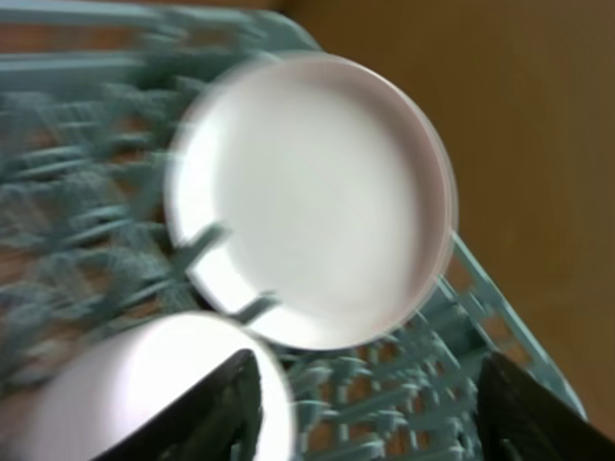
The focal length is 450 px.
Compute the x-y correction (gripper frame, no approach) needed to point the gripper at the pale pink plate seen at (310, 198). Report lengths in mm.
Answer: 44 mm left, then 59 mm down
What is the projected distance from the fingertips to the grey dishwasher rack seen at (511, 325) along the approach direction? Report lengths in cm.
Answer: 26.4 cm
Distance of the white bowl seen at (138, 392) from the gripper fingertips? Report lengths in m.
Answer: 0.136 m
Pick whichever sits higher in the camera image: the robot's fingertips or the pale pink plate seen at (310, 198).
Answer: the pale pink plate seen at (310, 198)
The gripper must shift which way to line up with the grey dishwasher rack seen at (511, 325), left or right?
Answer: right
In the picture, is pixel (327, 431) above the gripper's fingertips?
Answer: no
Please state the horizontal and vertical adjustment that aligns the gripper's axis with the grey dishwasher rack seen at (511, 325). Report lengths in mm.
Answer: 132 mm right, then 199 mm down
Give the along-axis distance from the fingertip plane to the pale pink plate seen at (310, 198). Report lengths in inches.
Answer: 9.3 in
